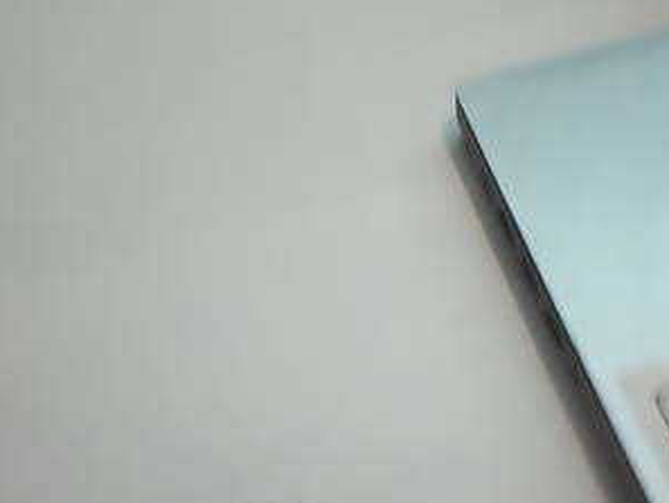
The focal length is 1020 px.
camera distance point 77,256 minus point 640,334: 71 millimetres.
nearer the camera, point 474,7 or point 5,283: Point 5,283.
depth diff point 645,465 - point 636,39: -99 millimetres.
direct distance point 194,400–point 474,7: 208 millimetres.
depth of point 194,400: 326 millimetres.
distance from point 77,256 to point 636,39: 219 millimetres.
